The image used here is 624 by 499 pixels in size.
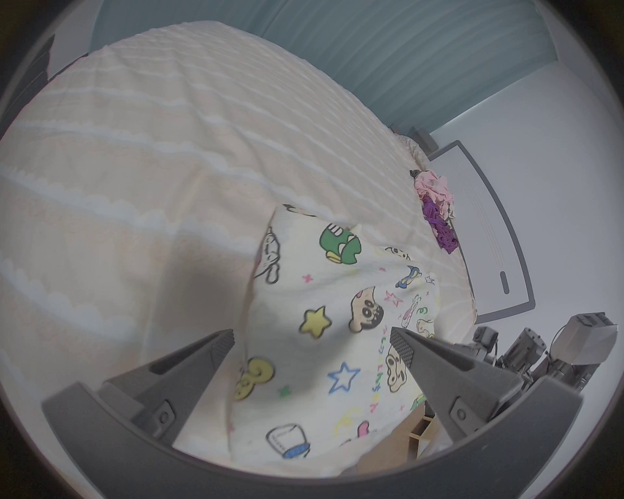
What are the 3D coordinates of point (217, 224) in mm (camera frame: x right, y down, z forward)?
(-76, -21, 126)

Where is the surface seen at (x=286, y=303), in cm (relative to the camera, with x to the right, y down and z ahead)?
(-1.5, 3.3, 10.1)

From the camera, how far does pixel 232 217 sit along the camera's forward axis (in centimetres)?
13.6

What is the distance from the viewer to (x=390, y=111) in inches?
46.33

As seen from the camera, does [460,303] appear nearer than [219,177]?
No

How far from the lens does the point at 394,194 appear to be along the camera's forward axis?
425 mm

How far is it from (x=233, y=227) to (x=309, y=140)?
0.733 feet

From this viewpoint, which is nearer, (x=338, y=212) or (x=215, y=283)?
(x=215, y=283)

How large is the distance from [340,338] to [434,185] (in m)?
0.860

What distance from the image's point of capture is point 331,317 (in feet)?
0.357

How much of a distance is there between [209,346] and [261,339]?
0.100 ft

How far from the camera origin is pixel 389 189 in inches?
16.34

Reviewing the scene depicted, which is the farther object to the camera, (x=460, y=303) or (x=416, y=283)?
(x=460, y=303)

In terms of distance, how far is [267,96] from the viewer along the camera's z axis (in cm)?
24.4

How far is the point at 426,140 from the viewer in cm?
128.3

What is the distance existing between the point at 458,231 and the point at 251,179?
148.5cm

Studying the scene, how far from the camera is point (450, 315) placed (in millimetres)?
443

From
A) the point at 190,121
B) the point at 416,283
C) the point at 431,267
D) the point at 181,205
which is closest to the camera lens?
the point at 181,205

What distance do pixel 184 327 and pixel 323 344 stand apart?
9.2 cm

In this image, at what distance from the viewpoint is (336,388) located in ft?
0.310

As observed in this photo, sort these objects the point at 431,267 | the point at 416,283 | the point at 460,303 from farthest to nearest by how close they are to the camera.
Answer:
the point at 460,303
the point at 431,267
the point at 416,283

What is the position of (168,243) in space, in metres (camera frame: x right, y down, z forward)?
(-0.103, -0.005, 0.099)

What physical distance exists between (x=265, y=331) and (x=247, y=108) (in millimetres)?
289
